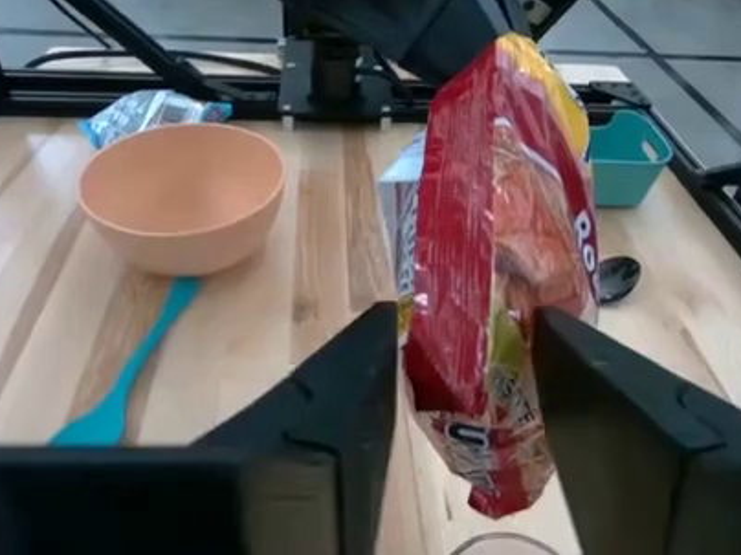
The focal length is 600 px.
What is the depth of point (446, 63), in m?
0.156
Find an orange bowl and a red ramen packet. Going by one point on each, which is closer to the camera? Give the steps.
Orange bowl: pixel (182, 185), depth: about 50.8 cm
Red ramen packet: pixel (496, 255), depth: about 9.9 cm
Comparison: 9.9 < 50.8
Closer: red ramen packet
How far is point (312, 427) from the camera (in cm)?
6.2
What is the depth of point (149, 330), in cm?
42.0
